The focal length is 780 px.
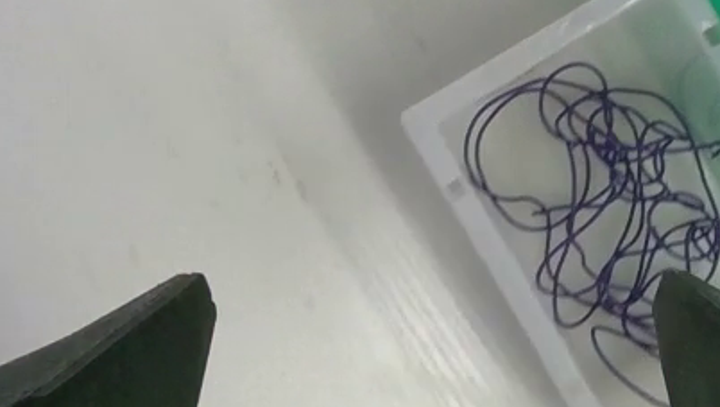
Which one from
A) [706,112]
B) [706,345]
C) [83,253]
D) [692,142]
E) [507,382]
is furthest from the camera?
[83,253]

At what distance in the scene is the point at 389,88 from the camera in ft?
1.200

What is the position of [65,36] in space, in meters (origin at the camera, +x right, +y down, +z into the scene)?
(-0.140, -0.080, 0.386)

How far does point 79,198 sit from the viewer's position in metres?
0.391

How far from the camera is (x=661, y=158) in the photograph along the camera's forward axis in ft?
1.127

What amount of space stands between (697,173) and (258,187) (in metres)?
0.207

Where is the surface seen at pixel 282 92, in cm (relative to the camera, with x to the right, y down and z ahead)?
(-3.6, -5.3, 37.3)

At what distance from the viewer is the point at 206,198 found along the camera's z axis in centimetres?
38.3

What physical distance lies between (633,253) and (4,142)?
30.6 cm

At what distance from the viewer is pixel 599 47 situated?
13.61 inches

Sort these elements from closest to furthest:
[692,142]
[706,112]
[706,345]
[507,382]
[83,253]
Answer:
[706,345] → [706,112] → [692,142] → [507,382] → [83,253]

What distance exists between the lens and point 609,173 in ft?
1.134

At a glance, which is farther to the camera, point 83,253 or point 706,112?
point 83,253

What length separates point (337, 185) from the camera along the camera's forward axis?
0.373 m

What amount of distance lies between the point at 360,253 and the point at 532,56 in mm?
137

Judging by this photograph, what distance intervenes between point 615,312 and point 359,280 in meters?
0.122

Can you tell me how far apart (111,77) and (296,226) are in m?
0.114

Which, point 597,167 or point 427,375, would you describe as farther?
point 427,375

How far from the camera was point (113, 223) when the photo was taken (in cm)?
39.0

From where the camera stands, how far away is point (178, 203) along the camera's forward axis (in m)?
0.385

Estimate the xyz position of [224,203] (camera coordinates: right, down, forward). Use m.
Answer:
(-0.064, 0.000, 0.382)

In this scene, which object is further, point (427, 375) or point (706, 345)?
point (427, 375)

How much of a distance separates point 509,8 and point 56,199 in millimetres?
237
